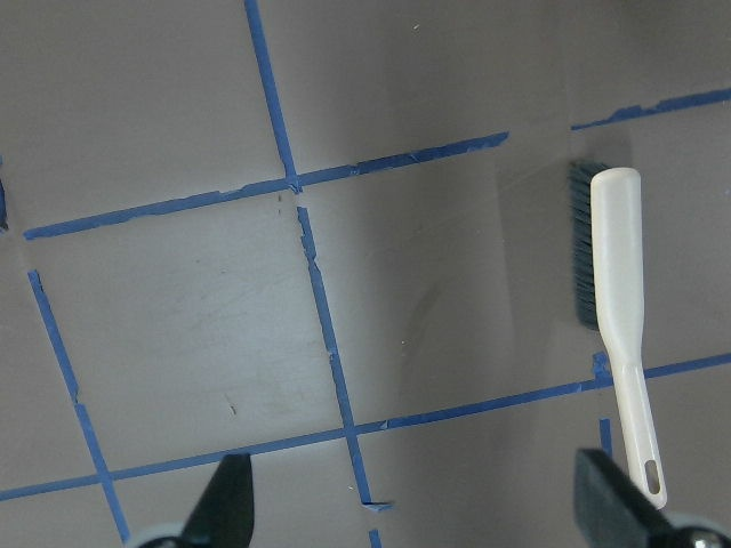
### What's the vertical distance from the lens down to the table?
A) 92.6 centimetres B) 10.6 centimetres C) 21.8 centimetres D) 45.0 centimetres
D

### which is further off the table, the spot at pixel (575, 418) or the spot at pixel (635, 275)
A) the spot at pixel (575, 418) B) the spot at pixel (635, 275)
B

